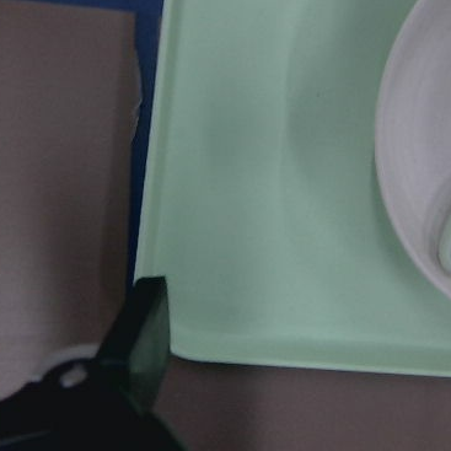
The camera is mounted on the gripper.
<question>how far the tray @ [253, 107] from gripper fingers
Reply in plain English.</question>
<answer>The distance from the fingertips to the tray @ [253, 107] is 11.6 cm.</answer>
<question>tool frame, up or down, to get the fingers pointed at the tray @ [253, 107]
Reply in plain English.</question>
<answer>To aim directly at the tray @ [253, 107], the end effector must shift, in its own frame, up.</answer>
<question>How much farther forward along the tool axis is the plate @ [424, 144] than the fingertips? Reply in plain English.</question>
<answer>The plate @ [424, 144] lies ahead of the gripper tips, along the gripper axis, by 11.3 cm.</answer>
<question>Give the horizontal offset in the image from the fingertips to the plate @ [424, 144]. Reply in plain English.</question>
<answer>To line the gripper up with the plate @ [424, 144], it needs to move 4.9 cm to the right.</answer>
